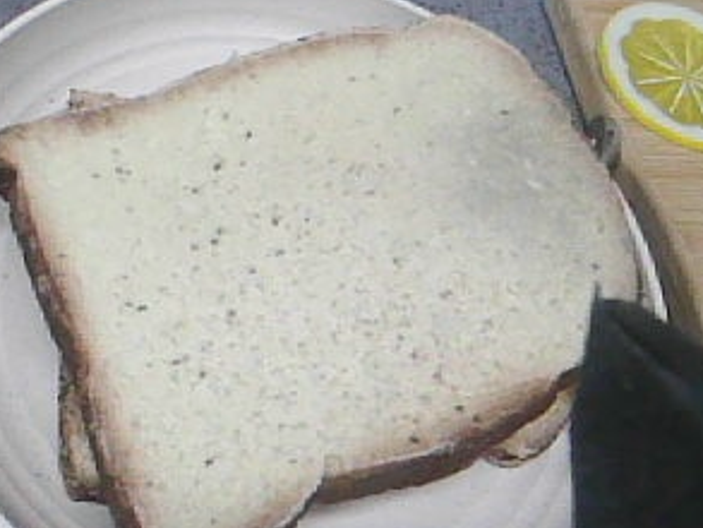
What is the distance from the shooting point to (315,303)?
0.887ft

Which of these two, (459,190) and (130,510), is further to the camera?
(459,190)

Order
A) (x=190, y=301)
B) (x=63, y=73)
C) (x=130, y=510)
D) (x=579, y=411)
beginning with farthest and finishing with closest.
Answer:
(x=63, y=73) > (x=190, y=301) > (x=130, y=510) > (x=579, y=411)

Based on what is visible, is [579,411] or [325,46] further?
[325,46]

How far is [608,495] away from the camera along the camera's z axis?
0.355ft

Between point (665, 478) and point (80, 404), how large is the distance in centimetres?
18.1

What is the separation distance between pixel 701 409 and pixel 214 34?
277 millimetres

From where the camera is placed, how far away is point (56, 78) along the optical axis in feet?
1.059

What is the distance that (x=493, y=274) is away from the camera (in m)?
0.285

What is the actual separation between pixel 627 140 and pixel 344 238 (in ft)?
0.428

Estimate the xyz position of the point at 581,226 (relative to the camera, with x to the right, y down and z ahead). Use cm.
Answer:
(5.7, -1.0, 29.7)

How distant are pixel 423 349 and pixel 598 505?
16.3 centimetres

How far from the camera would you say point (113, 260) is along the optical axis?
263 mm

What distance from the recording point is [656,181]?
365mm

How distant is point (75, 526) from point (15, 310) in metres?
0.056

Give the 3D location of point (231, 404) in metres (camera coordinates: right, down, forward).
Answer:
(-0.026, 0.030, 0.257)

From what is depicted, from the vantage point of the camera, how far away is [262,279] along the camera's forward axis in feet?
0.886

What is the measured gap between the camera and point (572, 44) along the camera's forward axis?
394 mm

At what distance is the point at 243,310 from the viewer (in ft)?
0.873

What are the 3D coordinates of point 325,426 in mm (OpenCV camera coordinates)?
(-6, 34, 260)

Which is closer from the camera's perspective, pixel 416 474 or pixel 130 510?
pixel 130 510

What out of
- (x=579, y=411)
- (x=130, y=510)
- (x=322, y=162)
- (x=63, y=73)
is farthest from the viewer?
(x=63, y=73)

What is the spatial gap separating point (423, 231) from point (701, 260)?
10.8 centimetres
